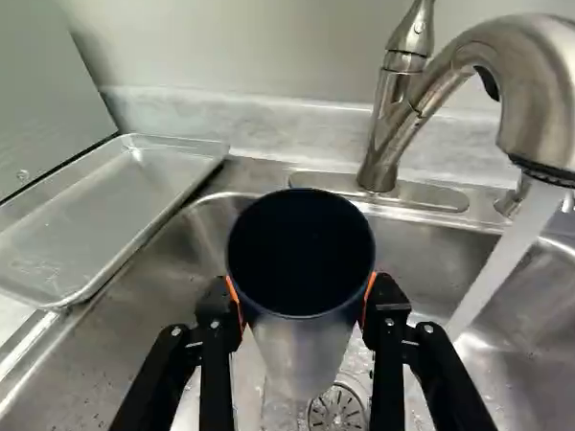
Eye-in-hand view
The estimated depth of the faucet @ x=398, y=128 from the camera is 24 centimetres.
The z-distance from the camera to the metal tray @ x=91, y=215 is 34 centimetres.
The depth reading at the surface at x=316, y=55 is 35 centimetres.
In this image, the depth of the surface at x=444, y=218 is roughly 30 centimetres.
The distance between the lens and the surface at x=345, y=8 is 31 centimetres.
